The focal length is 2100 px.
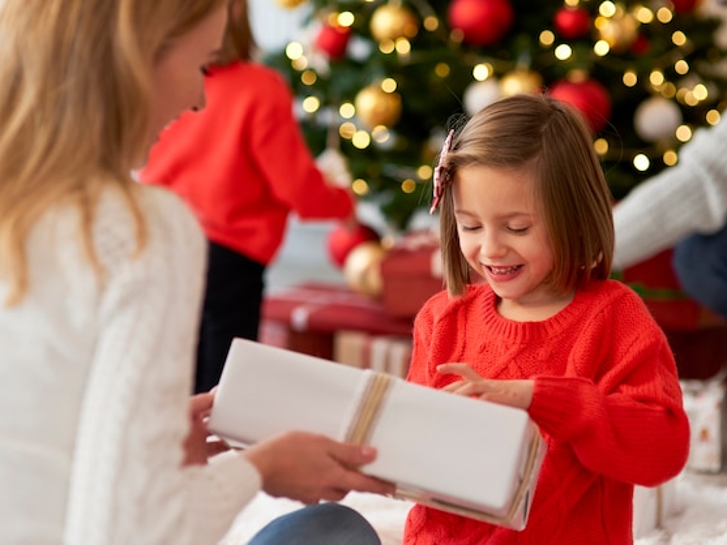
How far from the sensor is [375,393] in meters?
2.12

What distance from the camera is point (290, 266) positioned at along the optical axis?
761 cm

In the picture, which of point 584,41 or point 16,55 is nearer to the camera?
point 16,55

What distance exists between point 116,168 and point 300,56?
427 cm

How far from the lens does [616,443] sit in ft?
7.39

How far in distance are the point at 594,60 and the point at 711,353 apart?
807mm

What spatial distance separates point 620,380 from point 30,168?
0.82 metres

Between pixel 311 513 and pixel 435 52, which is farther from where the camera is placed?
pixel 435 52

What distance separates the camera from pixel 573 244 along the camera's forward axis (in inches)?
95.3

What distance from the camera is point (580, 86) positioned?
5125mm

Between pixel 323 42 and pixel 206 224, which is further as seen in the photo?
pixel 323 42

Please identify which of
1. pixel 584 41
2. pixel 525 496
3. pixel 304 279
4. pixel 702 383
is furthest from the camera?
pixel 304 279

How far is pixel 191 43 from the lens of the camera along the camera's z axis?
1917 millimetres

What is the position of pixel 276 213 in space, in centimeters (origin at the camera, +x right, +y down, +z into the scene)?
(-20, -13, 473)

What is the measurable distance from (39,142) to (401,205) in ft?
12.9

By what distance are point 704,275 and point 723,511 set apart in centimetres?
76

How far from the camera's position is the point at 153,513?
68.6 inches

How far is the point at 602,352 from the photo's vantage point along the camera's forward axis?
239 centimetres

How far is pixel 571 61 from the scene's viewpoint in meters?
5.29

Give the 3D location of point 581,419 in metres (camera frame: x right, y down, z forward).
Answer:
(0.23, 0.16, 2.24)

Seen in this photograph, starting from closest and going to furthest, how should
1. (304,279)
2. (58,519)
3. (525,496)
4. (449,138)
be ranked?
(58,519), (525,496), (449,138), (304,279)

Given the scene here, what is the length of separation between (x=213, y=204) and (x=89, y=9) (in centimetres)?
274

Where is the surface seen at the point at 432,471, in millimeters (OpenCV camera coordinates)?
(69, 198, 2085)
